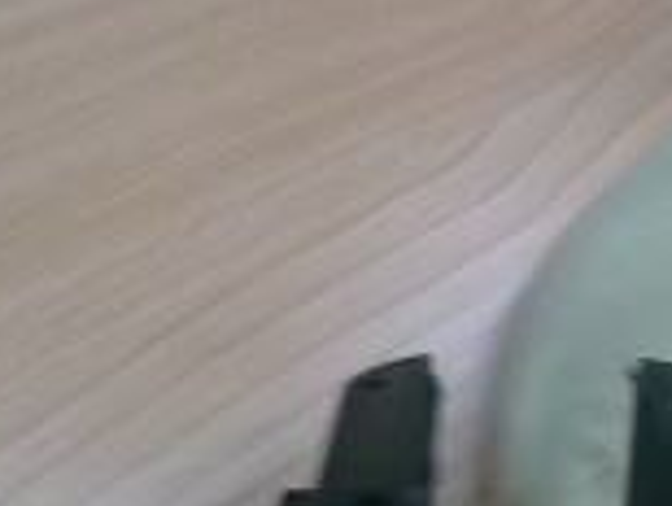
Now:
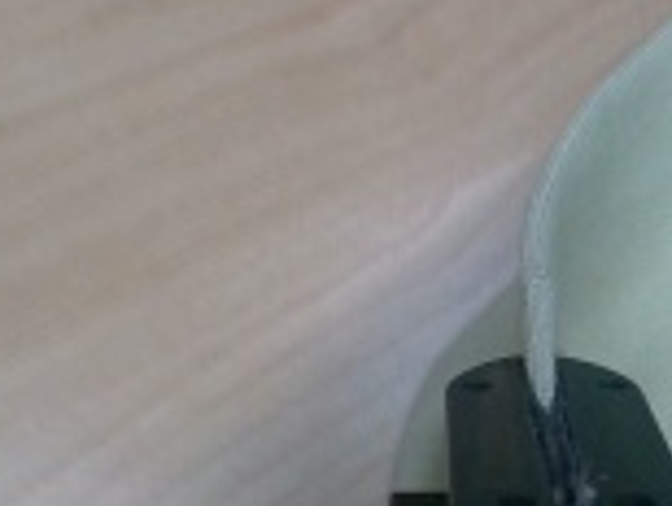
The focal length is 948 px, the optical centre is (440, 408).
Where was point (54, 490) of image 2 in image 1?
[33, 444]
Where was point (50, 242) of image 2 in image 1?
[38, 167]
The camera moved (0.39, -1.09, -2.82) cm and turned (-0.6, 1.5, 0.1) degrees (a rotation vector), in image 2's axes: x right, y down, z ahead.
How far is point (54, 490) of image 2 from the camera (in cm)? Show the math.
Same point in image 1: (33, 444)
Lens distortion: small
Without the rotation = (33, 444) rotated by (0.6, -1.5, -0.1) degrees = (3, 435)
Shift in y = 435 - 490 = -55 px
Pixels from centre = 435 - 408 = 27 px
Depth = (focal length * move down - pixels from centre * move ahead) / shift = (948 * (-1.09) - 27 * (-2.82)) / (-55) = (-1033.32 - (-76.14)) / (-55) = -957.18 / (-55) = 17.4 cm
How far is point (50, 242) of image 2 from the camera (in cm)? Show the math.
Same point in image 1: (38, 167)
Lens distortion: small
Without the rotation = (38, 167) rotated by (0.6, -1.5, -0.1) degrees = (7, 154)
Shift in y = 154 - 242 = -88 px
Pixels from centre = 154 - 408 = -254 px
Depth = (focal length * move down - pixels from centre * move ahead) / shift = (948 * (-1.09) - (-254) * (-2.82)) / (-88) = (-1033.32 - 716.28) / (-88) = -1749.6 / (-88) = 19.9 cm
